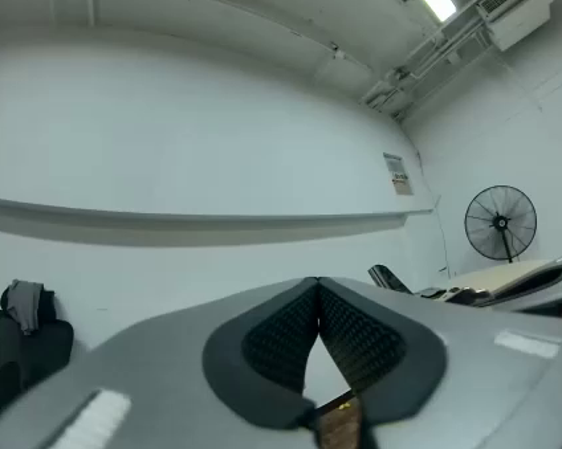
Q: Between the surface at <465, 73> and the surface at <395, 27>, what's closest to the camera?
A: The surface at <395, 27>
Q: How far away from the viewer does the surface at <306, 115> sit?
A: ~1.70 m
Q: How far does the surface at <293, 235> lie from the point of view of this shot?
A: ~1.52 m
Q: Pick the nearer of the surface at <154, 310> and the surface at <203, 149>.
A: The surface at <154, 310>
